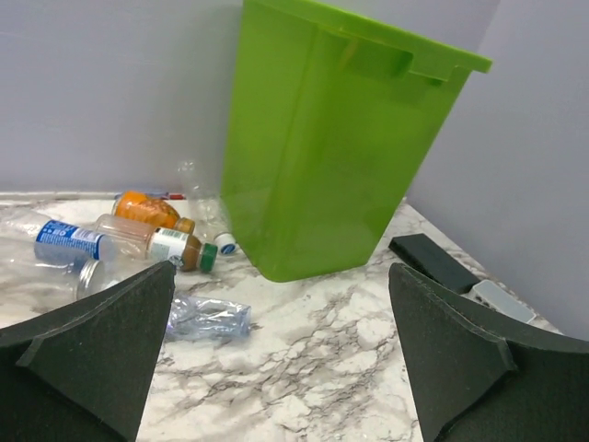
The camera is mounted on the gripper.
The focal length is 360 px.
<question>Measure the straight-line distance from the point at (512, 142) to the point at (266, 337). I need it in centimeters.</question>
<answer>Approximately 66.4 cm.</answer>
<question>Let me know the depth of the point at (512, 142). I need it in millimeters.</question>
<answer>The depth is 765 mm.</answer>
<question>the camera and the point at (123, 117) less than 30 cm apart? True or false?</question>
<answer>False.</answer>
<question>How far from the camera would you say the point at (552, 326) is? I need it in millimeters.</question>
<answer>Roughly 700 mm.</answer>
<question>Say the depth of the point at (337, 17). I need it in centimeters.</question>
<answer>34.8 cm or so.</answer>
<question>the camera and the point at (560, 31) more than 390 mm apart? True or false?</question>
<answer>True.</answer>
